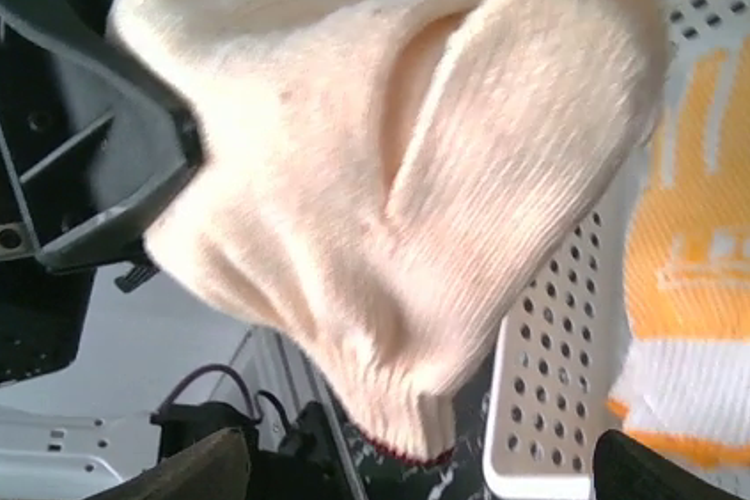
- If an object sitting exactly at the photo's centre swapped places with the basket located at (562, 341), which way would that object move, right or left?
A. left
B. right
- B. right
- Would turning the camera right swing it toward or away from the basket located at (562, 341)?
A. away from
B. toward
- B. toward
